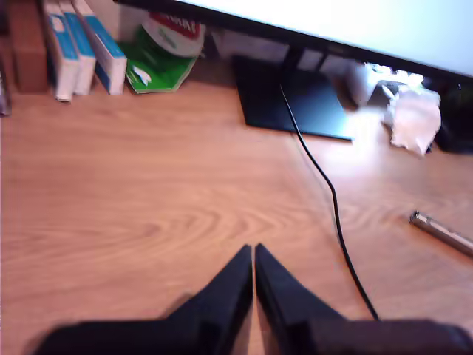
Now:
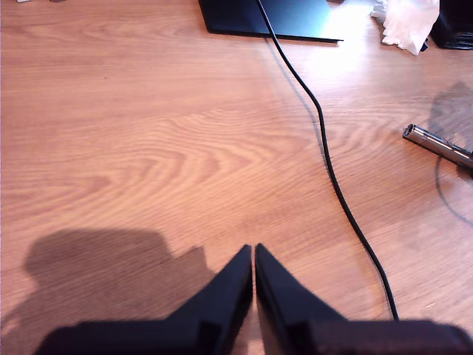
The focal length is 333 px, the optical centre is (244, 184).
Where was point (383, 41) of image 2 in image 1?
[392, 142]
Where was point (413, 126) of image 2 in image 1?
[417, 212]
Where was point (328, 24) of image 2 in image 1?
[344, 126]
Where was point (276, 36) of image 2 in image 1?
[300, 131]
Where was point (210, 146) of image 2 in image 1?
[241, 211]
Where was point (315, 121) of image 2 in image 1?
[330, 200]
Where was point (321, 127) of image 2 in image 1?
[334, 205]
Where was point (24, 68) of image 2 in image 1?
[108, 140]
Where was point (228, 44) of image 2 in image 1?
[261, 135]
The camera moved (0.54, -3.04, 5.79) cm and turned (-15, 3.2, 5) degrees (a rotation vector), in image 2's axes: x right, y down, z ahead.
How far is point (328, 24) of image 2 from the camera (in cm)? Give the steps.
Same point in image 1: (344, 126)
Lens distortion: small
Without the rotation = (344, 126) rotated by (15, -3.2, -5) degrees = (322, 23)
Shift in x = 322 - 328 = -6 px, too small to triangulate
Estimated depth ≈ 43.8 cm
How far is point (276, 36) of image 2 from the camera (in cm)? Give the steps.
Same point in image 1: (300, 131)
Lens distortion: small
Without the rotation = (300, 131) rotated by (15, -3.2, -5) degrees = (276, 32)
Shift in y = 32 - 36 = -4 px, too small to triangulate
Estimated depth ≈ 39.9 cm
